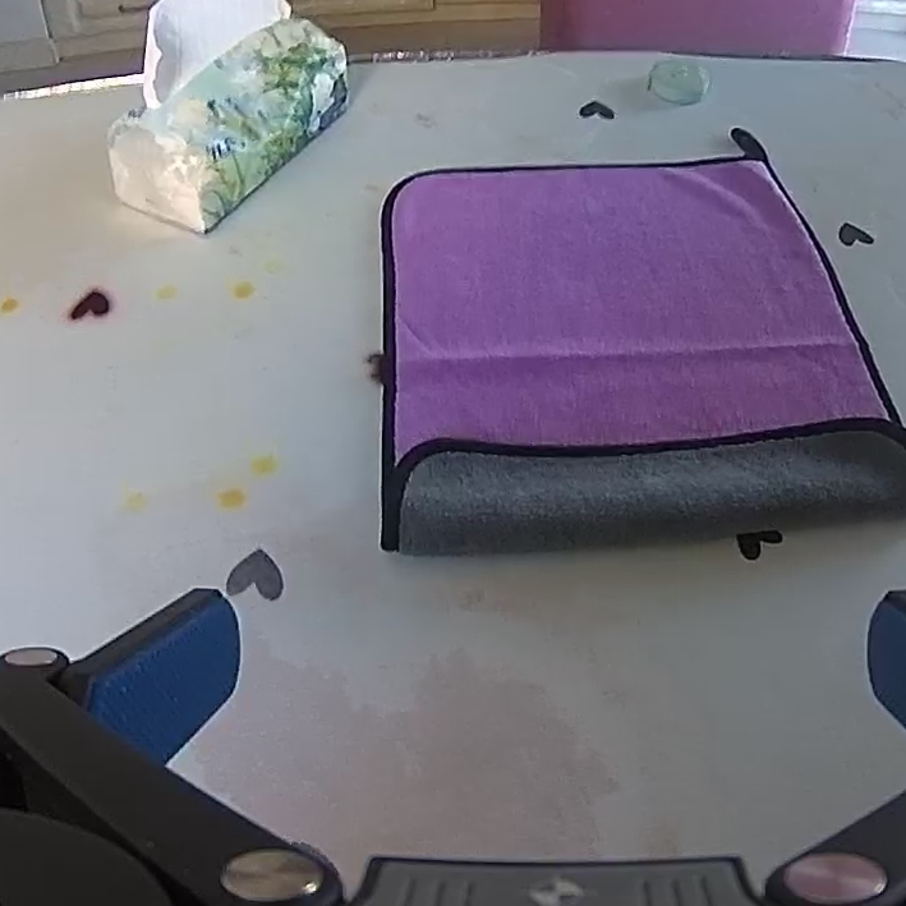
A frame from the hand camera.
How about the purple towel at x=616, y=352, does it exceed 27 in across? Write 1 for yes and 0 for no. 0
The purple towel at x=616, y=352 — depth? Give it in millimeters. roughly 554 mm
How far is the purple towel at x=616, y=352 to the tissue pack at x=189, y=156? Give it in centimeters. roughly 29.5 cm
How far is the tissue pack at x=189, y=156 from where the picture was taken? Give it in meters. roughly 0.563 m
